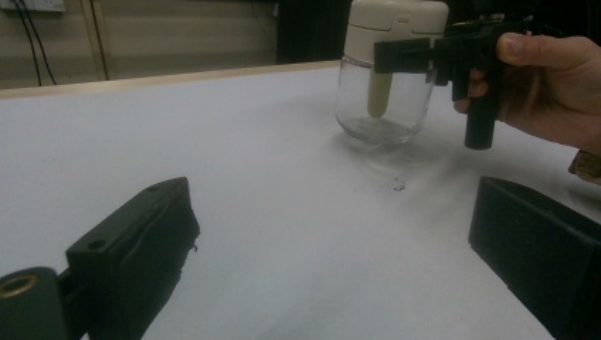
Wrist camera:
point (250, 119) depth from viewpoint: 34cm.
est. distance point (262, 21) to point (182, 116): 158cm.
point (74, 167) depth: 23cm.
